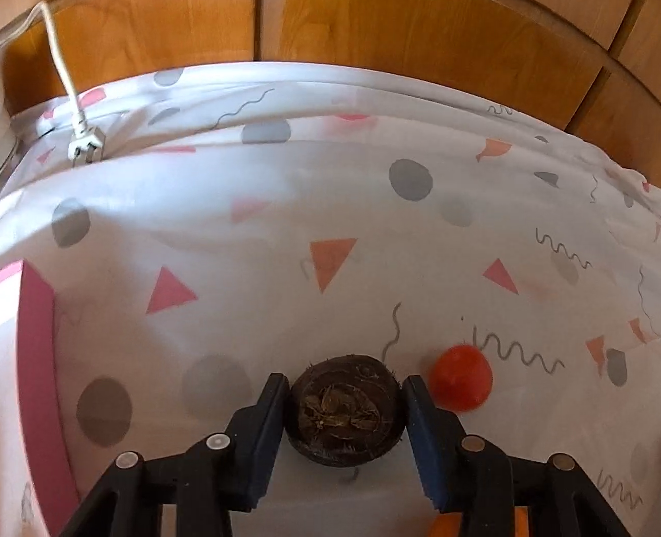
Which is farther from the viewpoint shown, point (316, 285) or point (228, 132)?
point (228, 132)

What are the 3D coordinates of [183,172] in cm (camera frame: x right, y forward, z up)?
(-8.5, 16.3, 5.7)

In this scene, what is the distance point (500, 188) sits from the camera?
210 millimetres

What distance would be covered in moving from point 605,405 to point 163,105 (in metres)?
0.424

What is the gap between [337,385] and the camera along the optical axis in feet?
0.329

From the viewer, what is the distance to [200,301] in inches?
5.42

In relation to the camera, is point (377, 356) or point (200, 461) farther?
point (377, 356)

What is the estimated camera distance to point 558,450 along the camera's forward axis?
113 millimetres

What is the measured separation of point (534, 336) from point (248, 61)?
32.9 centimetres

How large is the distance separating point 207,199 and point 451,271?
145 millimetres

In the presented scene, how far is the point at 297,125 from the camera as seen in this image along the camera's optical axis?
0.595 feet

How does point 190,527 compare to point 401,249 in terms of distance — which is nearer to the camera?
point 190,527

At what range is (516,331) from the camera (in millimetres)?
153

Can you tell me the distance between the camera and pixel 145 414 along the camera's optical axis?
103 mm

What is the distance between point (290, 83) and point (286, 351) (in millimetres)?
230

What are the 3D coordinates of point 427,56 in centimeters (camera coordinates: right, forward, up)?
(9.3, 25.3, 21.7)

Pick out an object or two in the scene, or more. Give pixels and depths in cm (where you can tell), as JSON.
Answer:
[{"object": "pink-rimmed box", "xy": [37, 378]}, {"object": "red tomato", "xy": [461, 377], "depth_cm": 11.3}]

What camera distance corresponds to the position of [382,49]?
0.251 metres
